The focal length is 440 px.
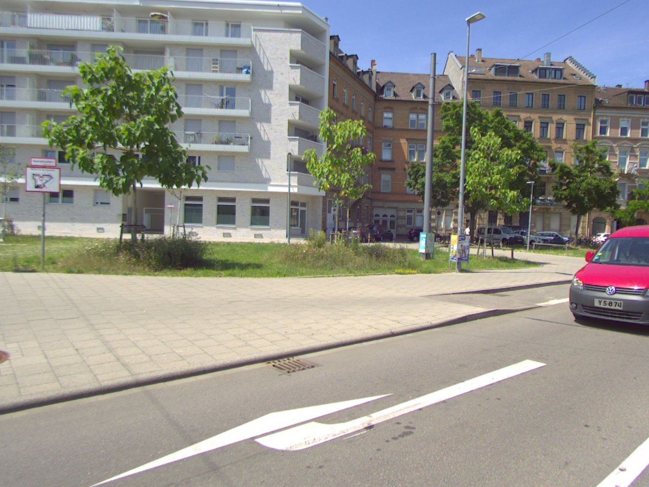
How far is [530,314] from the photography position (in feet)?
27.7

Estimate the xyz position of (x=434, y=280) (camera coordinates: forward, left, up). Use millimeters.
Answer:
(12414, -3116, -1010)

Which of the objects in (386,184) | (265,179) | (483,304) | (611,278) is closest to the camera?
(611,278)

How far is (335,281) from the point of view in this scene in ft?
36.3

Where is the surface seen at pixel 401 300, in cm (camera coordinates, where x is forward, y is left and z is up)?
(896, -159, -112)

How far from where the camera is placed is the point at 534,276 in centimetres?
1442

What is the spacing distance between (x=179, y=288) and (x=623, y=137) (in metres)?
58.9

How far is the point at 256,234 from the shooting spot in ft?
120

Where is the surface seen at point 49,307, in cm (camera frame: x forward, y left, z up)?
(682, 419, -94)

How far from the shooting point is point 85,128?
11.4 m

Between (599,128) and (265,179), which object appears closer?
(265,179)

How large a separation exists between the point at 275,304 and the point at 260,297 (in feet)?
2.43

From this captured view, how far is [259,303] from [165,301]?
159cm

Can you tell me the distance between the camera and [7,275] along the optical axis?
9481 millimetres

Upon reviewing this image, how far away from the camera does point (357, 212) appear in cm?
4711

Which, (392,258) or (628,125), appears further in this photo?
(628,125)

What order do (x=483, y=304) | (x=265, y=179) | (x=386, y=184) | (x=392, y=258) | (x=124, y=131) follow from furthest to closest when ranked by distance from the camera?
1. (x=386, y=184)
2. (x=265, y=179)
3. (x=392, y=258)
4. (x=124, y=131)
5. (x=483, y=304)

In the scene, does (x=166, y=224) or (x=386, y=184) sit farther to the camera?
(x=386, y=184)

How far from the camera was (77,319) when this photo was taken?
6211mm

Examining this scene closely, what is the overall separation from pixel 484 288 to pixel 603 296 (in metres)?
4.37

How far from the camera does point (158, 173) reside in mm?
12401

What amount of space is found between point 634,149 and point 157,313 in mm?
60813

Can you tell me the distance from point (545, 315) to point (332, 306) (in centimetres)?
414
